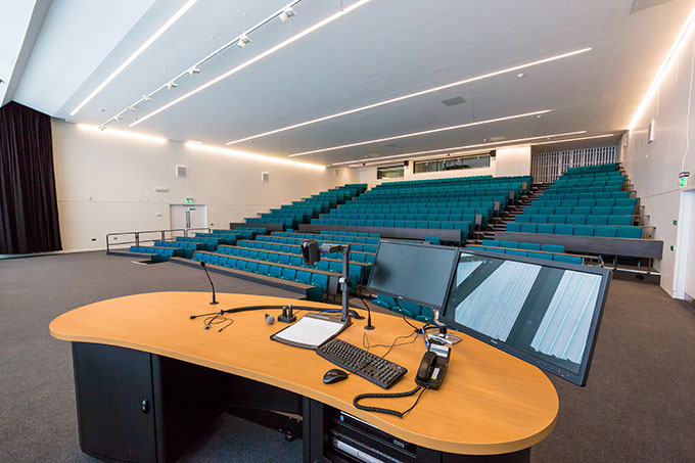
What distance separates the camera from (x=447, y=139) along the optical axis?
10500 millimetres

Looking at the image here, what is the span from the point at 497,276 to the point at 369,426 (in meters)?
0.77

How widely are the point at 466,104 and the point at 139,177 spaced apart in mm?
10552

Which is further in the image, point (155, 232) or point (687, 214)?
point (155, 232)

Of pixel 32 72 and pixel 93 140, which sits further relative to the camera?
pixel 93 140

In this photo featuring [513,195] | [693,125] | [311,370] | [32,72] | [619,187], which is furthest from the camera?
[513,195]

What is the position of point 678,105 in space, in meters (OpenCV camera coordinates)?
(5.30, -2.02, 4.71)

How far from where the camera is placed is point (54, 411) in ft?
6.41

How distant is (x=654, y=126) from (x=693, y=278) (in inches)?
160

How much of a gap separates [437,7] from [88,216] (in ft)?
35.8

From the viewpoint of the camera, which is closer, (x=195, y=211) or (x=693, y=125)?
(x=693, y=125)

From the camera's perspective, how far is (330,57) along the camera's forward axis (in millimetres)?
5215

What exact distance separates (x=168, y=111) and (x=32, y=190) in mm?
4348

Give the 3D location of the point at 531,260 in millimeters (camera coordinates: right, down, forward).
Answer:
(683, 106, 1087)

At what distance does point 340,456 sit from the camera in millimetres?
1186

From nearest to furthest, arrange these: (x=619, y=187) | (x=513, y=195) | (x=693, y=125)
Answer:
(x=693, y=125) < (x=619, y=187) < (x=513, y=195)

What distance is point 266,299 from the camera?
79.5 inches

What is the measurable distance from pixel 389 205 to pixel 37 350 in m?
9.07

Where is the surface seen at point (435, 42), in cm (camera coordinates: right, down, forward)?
(141, -302, 469)

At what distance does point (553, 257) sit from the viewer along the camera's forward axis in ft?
13.9

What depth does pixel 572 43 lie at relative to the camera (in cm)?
466

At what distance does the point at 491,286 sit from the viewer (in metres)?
1.17

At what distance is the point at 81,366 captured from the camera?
5.21 feet
